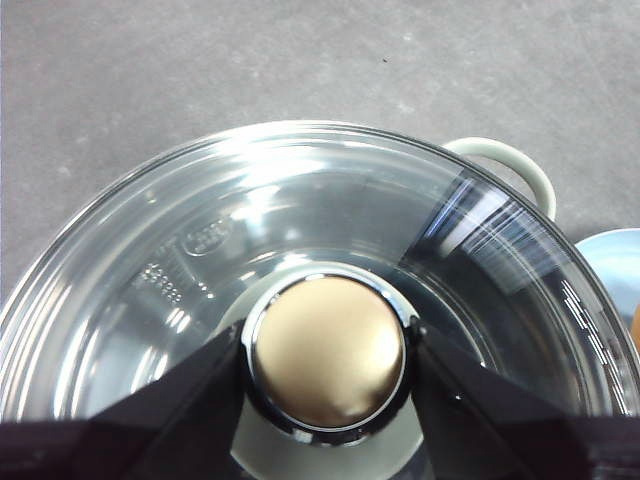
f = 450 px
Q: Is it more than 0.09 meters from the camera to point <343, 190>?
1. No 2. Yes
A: 2.
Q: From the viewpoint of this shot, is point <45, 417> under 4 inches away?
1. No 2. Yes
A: 1.
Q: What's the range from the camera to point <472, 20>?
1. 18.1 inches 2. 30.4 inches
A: 1.
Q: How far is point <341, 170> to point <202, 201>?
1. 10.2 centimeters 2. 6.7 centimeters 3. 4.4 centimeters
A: 2.
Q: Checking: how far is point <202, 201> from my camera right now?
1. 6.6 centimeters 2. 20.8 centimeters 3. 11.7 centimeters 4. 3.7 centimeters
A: 2.
